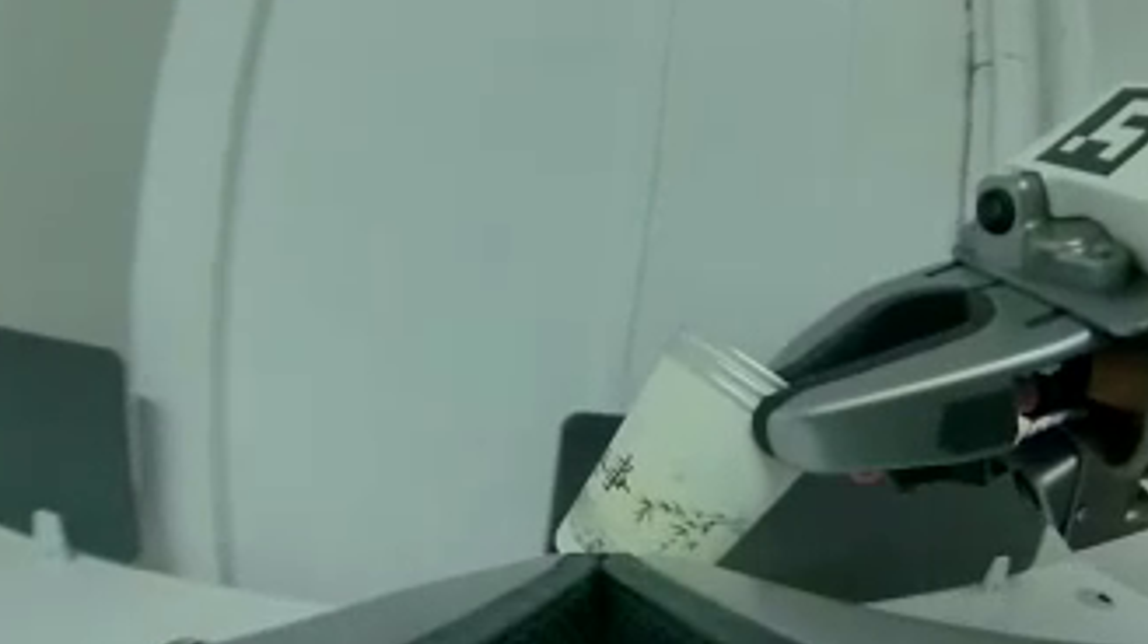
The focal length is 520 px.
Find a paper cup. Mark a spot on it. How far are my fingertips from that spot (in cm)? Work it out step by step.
Where the fingertips would meet: at (632, 553), depth ~ 11.0 cm
Paper cup: at (680, 484), depth ~ 16.3 cm
Ahead = object depth - fingertip depth = 16.3 - 11.0 = 5.3 cm
Right of the fingertips ~ 1.9 cm
Down from the fingertips ~ 0.2 cm
Total distance = sqrt(ahead**2 + right**2 + down**2) = sqrt(5.3**2 + 1.9**2 + 0.2**2) = 5.6 cm
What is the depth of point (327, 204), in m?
0.526
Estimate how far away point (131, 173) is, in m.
0.630
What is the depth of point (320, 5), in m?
0.498
